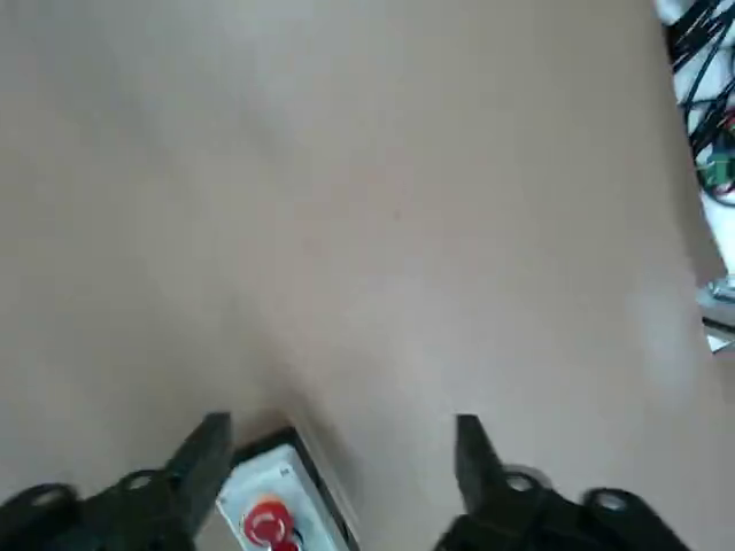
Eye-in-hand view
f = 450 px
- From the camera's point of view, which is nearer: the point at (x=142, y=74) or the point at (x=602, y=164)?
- The point at (x=142, y=74)
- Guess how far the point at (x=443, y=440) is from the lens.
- 45.8 cm
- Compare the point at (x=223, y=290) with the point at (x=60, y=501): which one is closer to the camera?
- The point at (x=60, y=501)
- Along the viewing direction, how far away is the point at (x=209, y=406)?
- 42.3 cm
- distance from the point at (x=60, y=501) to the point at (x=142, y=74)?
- 36.9 cm
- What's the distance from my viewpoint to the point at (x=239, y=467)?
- 40.4 cm
